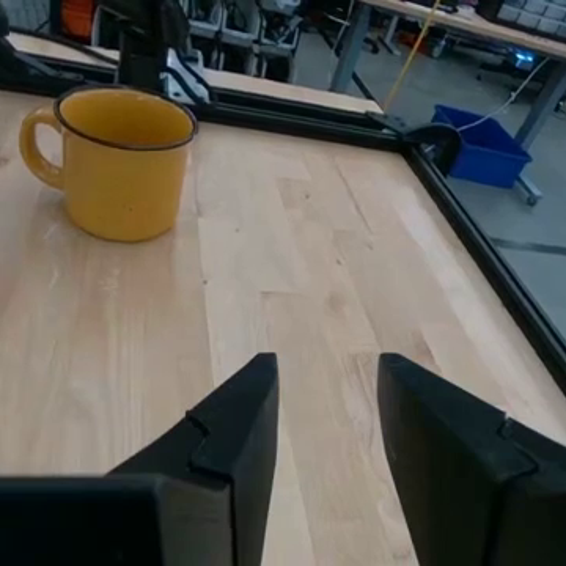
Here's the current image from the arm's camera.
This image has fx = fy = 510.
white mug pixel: white mug not visible
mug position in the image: [120, 158]
